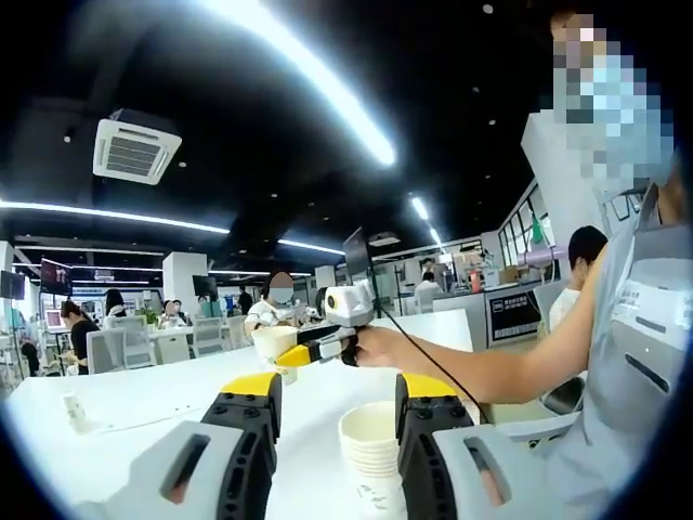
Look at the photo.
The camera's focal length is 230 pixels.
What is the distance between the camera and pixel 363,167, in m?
Approx. 3.146 metres.
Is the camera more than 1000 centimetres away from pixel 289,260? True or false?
False.
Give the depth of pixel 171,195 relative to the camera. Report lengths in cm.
Approx. 268.4 centimetres.
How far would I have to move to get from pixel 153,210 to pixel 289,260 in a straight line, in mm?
Approx. 3655 millimetres.
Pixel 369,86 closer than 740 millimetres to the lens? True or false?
False.
